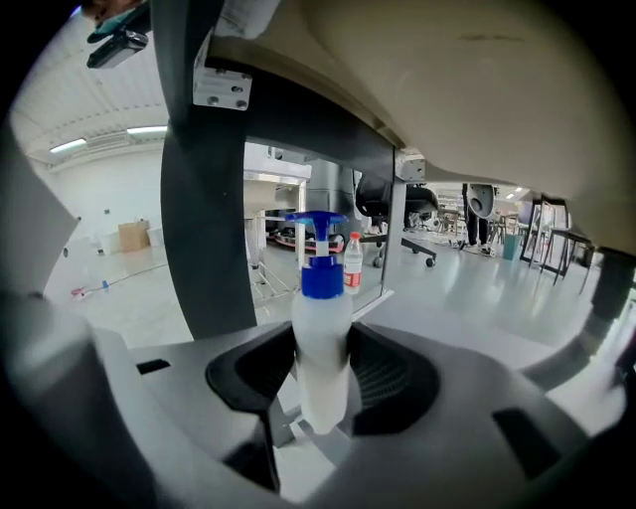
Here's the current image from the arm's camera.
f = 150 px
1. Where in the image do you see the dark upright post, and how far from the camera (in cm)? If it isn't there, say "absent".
(204,200), 9.4 cm
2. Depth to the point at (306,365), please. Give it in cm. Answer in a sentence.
It's roughly 9.4 cm from the lens.
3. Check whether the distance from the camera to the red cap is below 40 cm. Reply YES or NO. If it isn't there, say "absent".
NO
